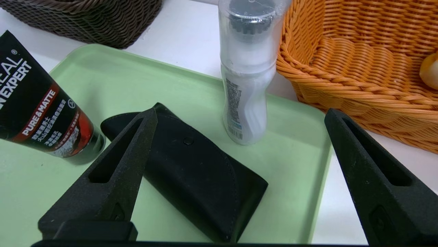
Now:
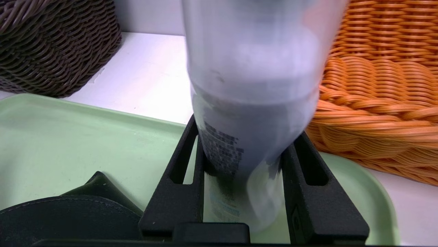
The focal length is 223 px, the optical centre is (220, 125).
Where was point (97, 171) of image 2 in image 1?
[157, 102]
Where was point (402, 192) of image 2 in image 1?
hidden
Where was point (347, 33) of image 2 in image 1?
[340, 20]
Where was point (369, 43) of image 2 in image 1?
[355, 29]
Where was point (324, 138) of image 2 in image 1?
[302, 92]
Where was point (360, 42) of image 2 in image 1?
[349, 28]
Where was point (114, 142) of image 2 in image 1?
[164, 85]
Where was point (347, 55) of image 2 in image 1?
[338, 36]
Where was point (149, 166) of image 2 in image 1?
[190, 102]
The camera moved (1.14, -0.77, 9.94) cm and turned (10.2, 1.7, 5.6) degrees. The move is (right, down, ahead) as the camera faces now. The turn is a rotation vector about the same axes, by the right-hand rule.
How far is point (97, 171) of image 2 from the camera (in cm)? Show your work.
Same point in image 1: (157, 102)
Lens distortion: small
With the camera's turn undone = (157, 102) rotated by (-10.2, -1.7, -5.6) degrees = (150, 148)
Parallax in x = 150 − 97 = 53 px
Pixels from centre = 150 − 220 = -70 px
Depth = (focal length × move right − pixels from centre × move ahead) / parallax = (223 × 1.14 − (-70) × 9.94) / 53 = (254.22 − (-695.8)) / 53 = 950.02 / 53 = 17.9 cm
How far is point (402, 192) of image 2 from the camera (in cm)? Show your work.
Same point in image 1: hidden, so can't triangulate
Estimated depth ≈ 15.1 cm
